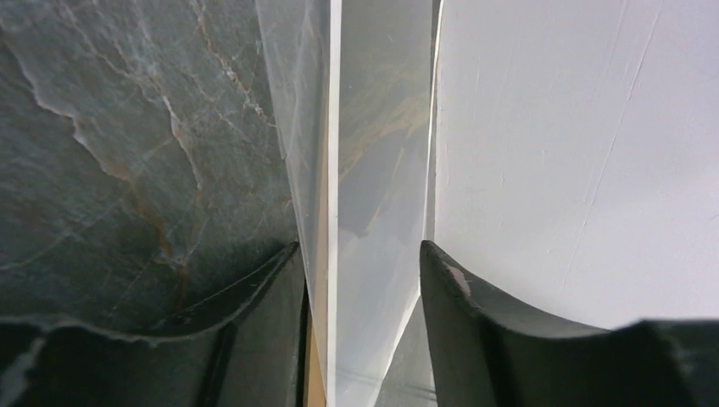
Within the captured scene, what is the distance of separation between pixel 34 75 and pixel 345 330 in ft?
0.60

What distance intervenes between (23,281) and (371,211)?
0.609 feet

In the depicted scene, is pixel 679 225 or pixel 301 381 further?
pixel 679 225

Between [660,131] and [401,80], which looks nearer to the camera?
[401,80]

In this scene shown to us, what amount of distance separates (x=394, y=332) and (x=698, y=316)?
61.1cm

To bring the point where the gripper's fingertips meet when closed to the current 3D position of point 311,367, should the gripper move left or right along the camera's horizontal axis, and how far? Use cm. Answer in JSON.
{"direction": "left", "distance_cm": 2.3}

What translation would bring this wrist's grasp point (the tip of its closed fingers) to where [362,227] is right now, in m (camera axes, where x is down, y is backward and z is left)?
(-0.005, -0.072, 0.000)

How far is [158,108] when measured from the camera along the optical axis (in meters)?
0.08

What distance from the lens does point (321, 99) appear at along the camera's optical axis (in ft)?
0.52

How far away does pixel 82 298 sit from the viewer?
7.1 cm

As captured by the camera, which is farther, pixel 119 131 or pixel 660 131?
pixel 660 131

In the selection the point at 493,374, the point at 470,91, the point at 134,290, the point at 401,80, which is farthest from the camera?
the point at 470,91

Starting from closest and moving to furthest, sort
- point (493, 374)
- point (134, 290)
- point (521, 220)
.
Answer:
point (493, 374)
point (134, 290)
point (521, 220)

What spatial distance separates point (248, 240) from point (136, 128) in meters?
0.05

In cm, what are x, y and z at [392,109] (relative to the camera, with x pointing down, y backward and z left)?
(-6.7, -26.1, -1.9)

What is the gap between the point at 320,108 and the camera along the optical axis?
0.518 ft

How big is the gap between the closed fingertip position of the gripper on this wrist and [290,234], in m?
0.03

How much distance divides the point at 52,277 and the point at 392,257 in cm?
25.6

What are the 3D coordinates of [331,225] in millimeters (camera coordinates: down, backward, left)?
(10, -174, 16)

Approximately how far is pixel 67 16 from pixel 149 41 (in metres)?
0.02

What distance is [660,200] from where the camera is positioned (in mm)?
522

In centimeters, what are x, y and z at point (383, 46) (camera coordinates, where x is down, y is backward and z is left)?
(-9.8, -22.5, -1.1)

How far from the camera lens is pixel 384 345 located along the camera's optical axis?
1.020 feet

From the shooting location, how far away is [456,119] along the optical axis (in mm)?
536

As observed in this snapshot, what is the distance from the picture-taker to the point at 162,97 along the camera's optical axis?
0.08 m

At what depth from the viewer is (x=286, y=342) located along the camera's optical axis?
10.5cm

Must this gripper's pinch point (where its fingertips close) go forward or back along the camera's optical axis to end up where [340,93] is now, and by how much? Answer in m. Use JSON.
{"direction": "forward", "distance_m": 0.019}
